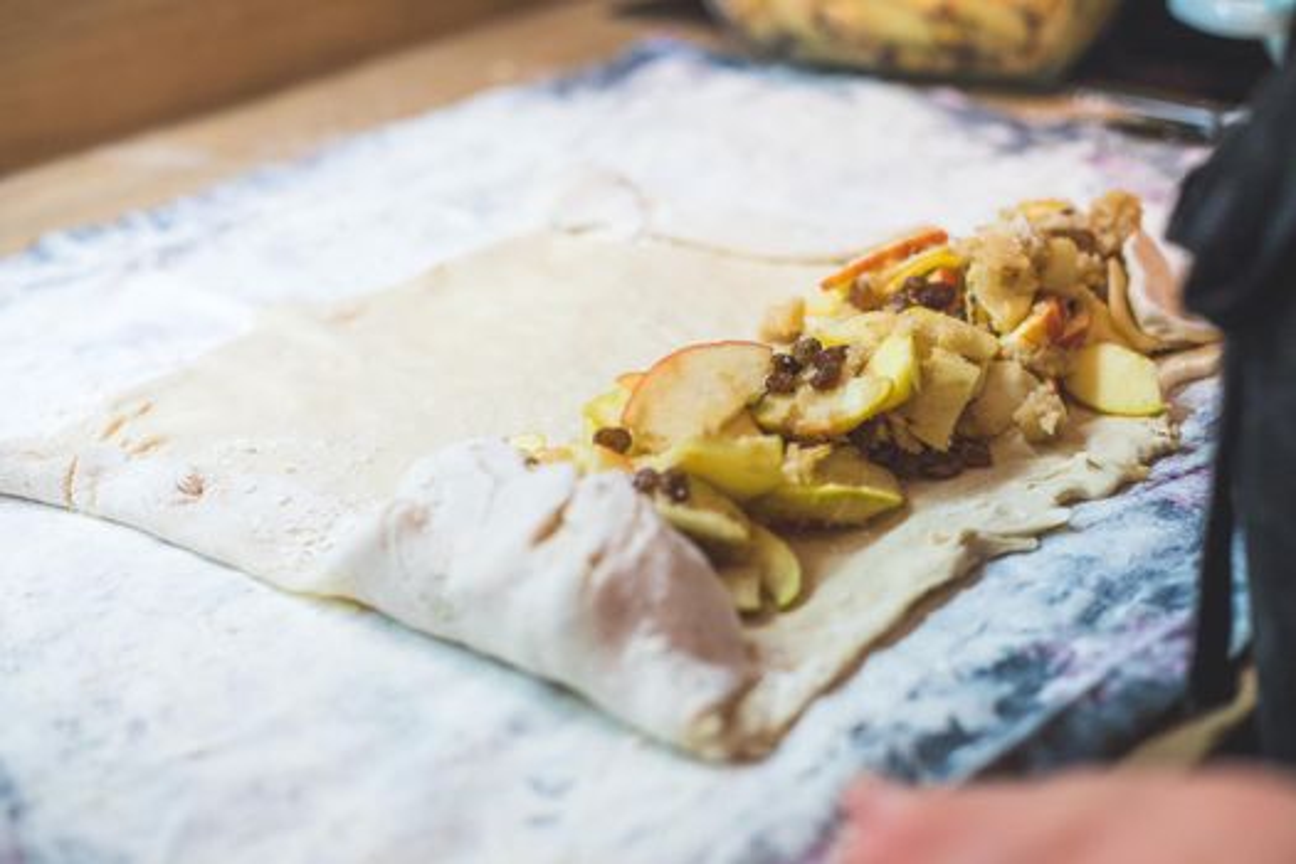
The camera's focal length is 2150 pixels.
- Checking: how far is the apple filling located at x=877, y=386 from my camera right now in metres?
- Roughly 0.777 m
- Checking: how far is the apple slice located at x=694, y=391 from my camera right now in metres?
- Roughly 0.785 m
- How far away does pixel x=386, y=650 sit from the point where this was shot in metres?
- Roughly 0.742 m
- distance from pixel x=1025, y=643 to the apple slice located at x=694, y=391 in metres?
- Roughly 0.153 m
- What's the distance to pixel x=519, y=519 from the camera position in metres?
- Roughly 0.715 m
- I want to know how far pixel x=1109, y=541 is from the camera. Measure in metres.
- Roughly 0.771 m
